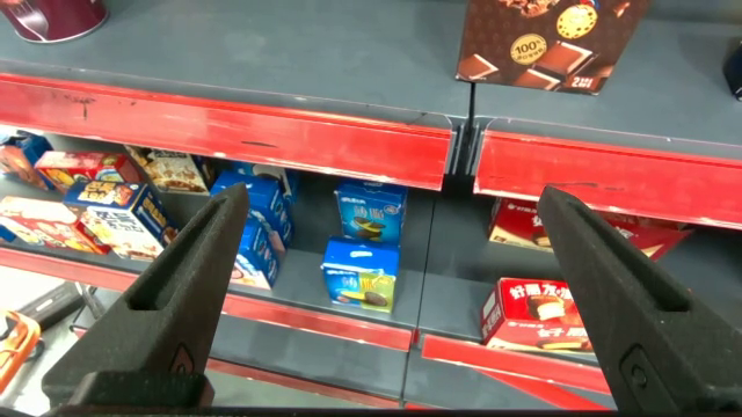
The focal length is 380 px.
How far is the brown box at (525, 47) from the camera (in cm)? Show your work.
True size ≈ 8.7 cm
Endpoints: (462, 47), (625, 47)
Apparent size = 625 - 462 = 163 px
Depth = focal length * true size / apparent size = 380 * 8.7 / 163 = 20.3 cm
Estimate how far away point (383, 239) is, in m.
0.617
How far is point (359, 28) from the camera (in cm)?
28.7
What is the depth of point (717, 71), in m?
0.239
